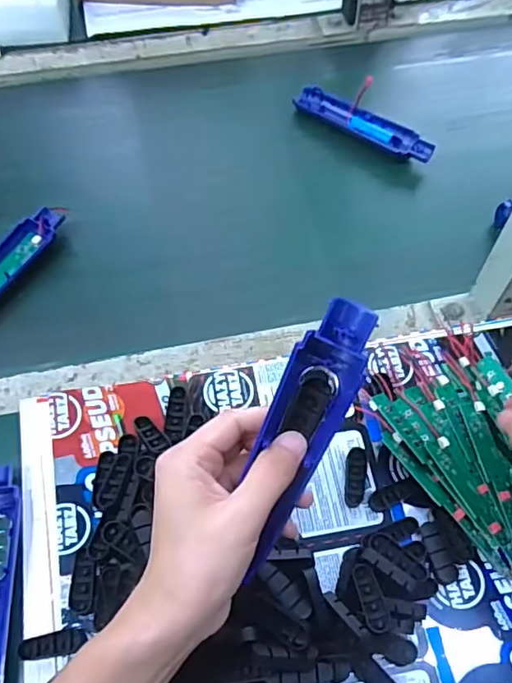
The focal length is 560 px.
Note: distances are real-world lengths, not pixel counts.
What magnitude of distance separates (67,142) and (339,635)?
603mm

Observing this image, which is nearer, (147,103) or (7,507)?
(7,507)

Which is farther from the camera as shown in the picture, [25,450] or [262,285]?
[262,285]

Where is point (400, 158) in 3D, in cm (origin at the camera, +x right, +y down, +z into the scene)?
(16.4, -19.7, 67.2)

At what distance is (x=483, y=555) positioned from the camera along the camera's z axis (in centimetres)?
40.8

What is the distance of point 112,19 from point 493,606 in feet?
2.612

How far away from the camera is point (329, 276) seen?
2.029 feet

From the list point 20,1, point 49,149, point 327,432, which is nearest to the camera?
point 327,432

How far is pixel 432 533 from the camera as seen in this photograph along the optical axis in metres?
0.412

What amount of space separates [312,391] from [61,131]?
545mm

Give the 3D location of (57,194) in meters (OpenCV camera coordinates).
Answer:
(-0.206, -0.146, 0.638)

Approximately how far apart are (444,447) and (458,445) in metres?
0.015

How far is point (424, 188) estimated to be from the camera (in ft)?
2.154

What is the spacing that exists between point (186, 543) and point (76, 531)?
0.192 metres

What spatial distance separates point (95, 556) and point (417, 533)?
24.4cm

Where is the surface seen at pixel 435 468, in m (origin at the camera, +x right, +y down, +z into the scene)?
(0.143, 0.103, 0.430)

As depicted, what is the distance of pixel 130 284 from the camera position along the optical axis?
0.582 m

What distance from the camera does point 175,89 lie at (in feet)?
2.383

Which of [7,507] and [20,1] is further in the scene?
[20,1]

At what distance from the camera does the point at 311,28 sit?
79.4cm

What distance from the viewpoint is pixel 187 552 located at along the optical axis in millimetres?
273

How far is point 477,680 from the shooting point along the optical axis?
1.170 ft

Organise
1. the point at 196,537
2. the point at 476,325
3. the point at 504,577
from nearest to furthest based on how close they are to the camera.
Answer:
1. the point at 196,537
2. the point at 504,577
3. the point at 476,325
